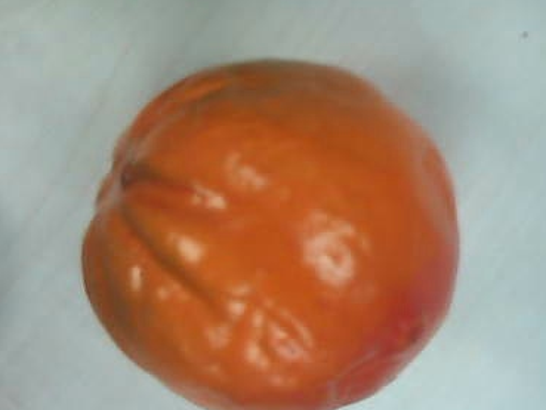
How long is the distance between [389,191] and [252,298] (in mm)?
30

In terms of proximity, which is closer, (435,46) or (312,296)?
(312,296)

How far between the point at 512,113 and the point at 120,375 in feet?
0.450

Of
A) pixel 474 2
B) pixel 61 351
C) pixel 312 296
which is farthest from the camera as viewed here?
pixel 61 351

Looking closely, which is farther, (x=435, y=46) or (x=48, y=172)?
(x=48, y=172)

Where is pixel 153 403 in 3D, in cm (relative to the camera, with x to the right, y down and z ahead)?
(-3.5, 6.0, 21.1)

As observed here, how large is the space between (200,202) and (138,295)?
20 mm

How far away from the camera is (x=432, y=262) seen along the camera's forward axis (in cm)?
12.3

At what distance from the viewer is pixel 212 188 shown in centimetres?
11.6

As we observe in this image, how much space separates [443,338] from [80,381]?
10.9 centimetres

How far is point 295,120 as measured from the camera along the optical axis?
0.120 m

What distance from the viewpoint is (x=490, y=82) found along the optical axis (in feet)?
0.555

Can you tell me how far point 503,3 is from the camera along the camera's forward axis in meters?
0.164

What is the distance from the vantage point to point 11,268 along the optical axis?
20.7 cm

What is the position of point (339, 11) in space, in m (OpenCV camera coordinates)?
(0.017, -0.050, 0.171)

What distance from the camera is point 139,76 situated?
18.5 centimetres

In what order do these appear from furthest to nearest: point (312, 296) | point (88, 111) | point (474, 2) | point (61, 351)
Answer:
point (61, 351), point (88, 111), point (474, 2), point (312, 296)

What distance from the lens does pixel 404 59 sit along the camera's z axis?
0.563 feet

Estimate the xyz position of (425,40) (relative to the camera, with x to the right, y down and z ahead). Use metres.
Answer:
(0.039, -0.043, 0.169)

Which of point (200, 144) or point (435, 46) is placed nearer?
point (200, 144)

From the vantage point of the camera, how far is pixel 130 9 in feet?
0.593

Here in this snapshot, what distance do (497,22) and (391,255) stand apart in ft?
0.271

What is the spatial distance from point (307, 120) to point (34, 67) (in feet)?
0.329
